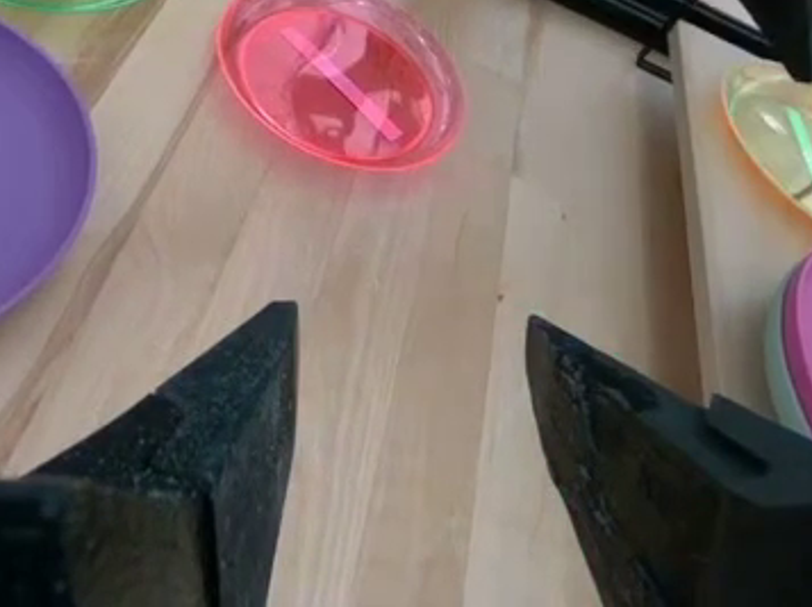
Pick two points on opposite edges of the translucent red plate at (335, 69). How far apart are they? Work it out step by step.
Actual size ≈ 15.6 cm
Edges: (228, 9), (453, 138)
Size in pixels = sqrt((453 - 228)^2 + (138 - 9)^2) = 259 px
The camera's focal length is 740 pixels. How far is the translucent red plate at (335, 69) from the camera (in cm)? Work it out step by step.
Distance from the camera = focal length * actual size / size in pixels = 740 * 15.6 / 259 = 44.6 cm
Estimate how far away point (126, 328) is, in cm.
31.2
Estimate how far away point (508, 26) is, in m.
0.540
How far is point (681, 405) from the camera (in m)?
0.072
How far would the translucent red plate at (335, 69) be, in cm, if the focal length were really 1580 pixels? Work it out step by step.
Distance from the camera = focal length * actual size / size in pixels = 1580 * 15.6 / 259 = 95.2 cm
